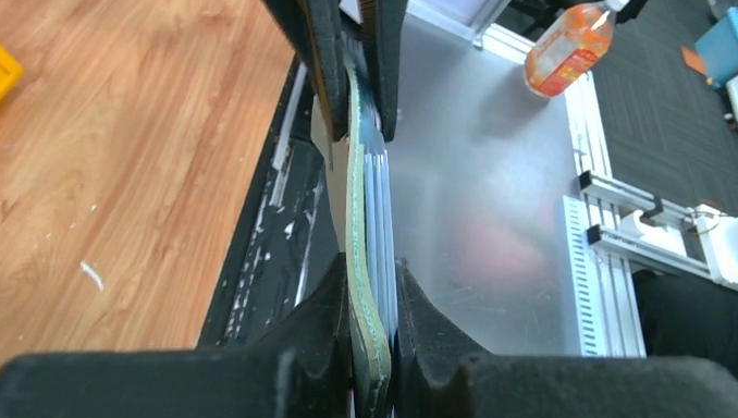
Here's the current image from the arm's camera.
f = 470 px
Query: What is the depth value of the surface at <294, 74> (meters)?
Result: Approximately 0.659 m.
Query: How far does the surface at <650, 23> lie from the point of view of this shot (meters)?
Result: I'd say 3.479 m.
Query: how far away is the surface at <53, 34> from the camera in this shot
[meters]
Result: Around 0.542 m.
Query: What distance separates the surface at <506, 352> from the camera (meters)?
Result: Close to 0.587 m.
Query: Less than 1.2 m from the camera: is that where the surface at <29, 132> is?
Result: Yes.
